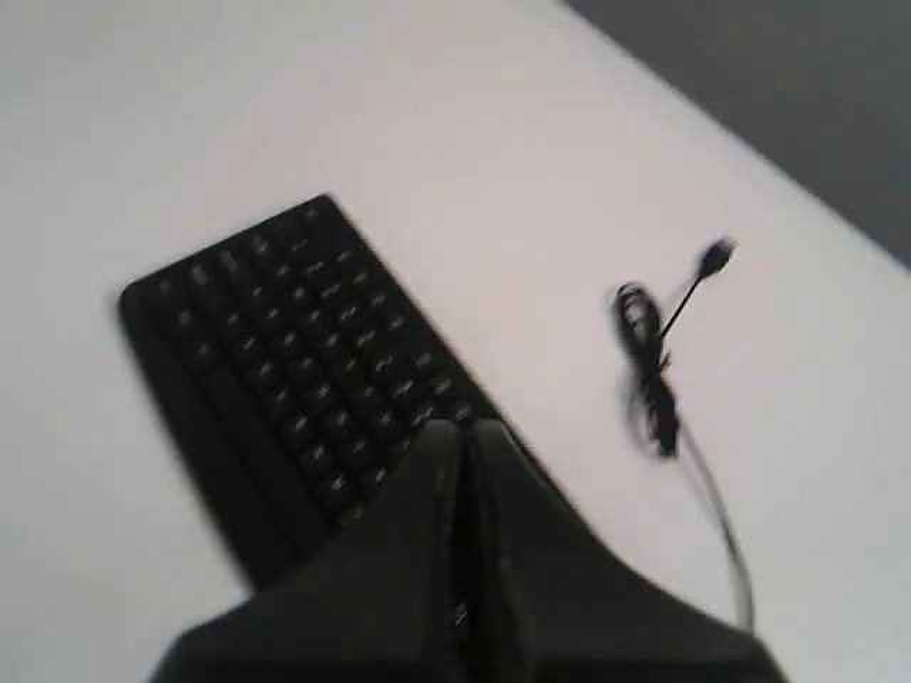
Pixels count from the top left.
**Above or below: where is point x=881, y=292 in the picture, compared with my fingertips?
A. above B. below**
A. above

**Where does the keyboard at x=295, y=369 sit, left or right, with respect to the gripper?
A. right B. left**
B. left

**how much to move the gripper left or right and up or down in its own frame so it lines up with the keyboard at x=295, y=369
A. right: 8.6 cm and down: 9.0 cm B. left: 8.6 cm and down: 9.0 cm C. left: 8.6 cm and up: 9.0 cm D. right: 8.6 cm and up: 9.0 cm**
B. left: 8.6 cm and down: 9.0 cm

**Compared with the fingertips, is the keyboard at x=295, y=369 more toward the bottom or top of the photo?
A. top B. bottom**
A. top

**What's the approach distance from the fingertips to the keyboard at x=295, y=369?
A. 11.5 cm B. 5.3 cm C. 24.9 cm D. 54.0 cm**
C. 24.9 cm

